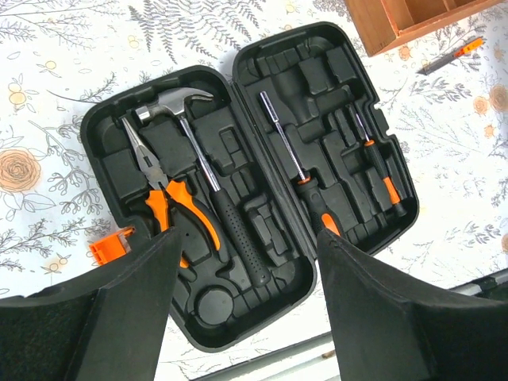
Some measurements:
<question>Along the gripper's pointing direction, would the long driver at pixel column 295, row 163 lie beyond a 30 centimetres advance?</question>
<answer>no</answer>
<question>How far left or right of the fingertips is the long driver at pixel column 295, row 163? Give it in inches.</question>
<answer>1.8 inches to the right</answer>
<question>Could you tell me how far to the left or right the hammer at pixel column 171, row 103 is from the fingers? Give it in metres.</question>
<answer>0.075 metres to the left</answer>
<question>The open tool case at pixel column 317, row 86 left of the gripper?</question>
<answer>no</answer>
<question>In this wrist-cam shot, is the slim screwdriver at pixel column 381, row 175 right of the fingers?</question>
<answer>yes</answer>
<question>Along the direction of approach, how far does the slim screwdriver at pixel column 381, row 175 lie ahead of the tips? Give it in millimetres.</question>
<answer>159 millimetres</answer>
